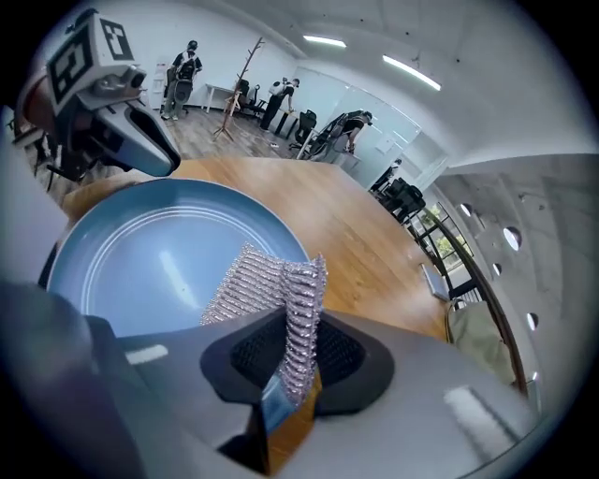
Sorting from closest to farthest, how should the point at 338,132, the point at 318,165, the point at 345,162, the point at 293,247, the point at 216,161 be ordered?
1. the point at 293,247
2. the point at 216,161
3. the point at 318,165
4. the point at 338,132
5. the point at 345,162

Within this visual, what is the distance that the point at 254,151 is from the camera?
6.946 feet

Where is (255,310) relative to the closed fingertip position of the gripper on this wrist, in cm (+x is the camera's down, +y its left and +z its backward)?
(0.7, 3.1, -0.4)

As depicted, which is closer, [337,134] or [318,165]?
[318,165]

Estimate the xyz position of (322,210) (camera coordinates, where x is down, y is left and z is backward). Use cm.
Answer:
(-6.6, -5.1, -31.3)

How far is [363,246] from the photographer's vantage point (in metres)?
0.308

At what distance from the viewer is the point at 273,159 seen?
37.1 cm

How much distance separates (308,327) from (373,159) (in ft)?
13.363

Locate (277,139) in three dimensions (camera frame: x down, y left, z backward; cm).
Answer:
(-257.5, 57.7, -315.8)

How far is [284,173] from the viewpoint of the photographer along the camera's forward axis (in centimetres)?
33.9

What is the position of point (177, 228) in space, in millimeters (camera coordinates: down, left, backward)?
(-12, 134, -126)

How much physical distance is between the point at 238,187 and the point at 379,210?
23.82 inches

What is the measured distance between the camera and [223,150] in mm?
1697

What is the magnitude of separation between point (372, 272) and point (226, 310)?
0.858ft

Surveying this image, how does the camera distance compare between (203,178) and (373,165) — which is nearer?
(203,178)

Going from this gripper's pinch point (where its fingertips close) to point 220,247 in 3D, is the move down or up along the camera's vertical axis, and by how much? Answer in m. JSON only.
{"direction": "up", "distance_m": 0.045}

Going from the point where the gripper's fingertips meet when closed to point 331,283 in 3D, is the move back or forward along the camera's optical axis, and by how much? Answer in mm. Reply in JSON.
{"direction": "forward", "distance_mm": 89}

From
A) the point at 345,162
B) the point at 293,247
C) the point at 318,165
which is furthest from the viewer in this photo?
the point at 345,162

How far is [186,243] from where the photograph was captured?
12.4 centimetres

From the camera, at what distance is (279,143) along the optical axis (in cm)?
301.5

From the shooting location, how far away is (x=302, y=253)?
0.157 meters

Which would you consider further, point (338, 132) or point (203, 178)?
point (338, 132)

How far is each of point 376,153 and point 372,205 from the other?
11.386 feet

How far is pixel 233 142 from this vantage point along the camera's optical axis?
1986 mm

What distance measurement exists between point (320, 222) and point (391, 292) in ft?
0.693

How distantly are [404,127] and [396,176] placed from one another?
1.676 m

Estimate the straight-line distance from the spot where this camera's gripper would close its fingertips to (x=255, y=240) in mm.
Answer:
91
